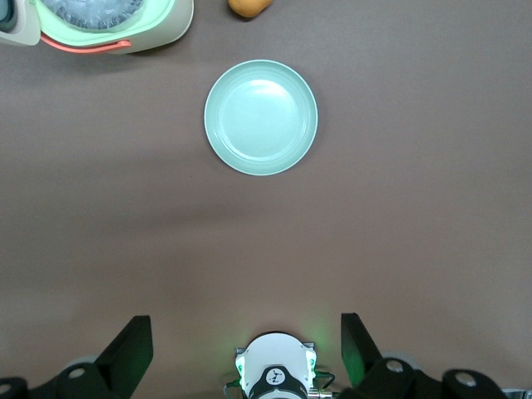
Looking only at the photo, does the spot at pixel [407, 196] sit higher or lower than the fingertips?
higher
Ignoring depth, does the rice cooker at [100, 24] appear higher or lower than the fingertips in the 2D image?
higher
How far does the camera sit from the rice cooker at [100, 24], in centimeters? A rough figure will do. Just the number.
38
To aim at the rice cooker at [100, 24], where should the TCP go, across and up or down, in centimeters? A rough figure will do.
left 19, up 23
